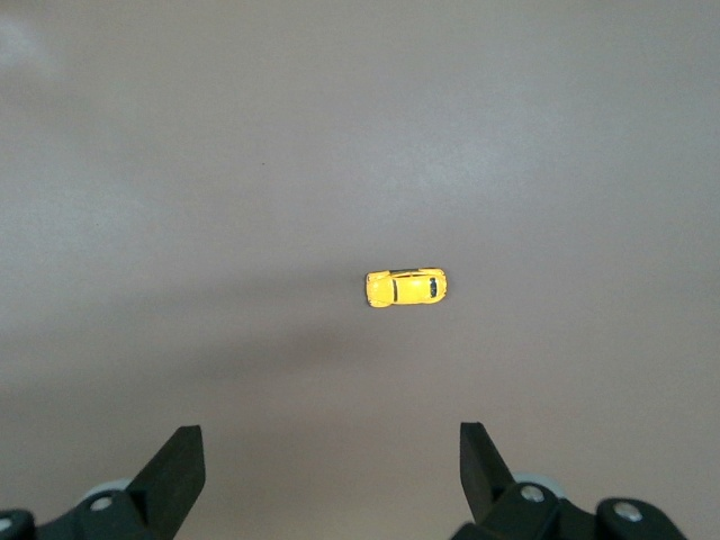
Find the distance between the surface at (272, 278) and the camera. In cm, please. Maybe 60.6 cm.
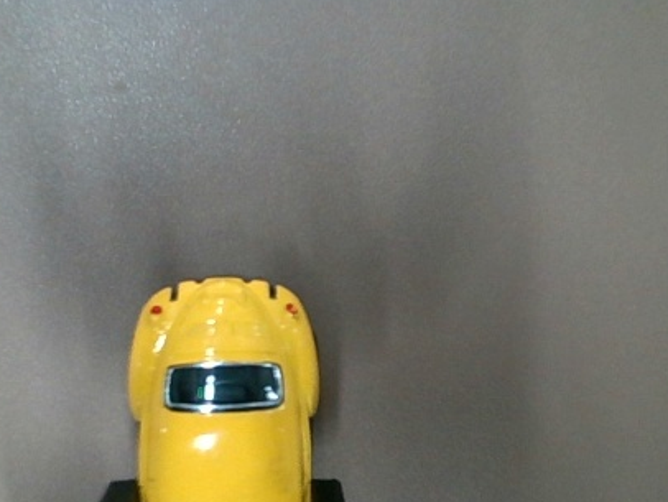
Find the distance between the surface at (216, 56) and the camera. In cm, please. Maybe 16.7 cm.
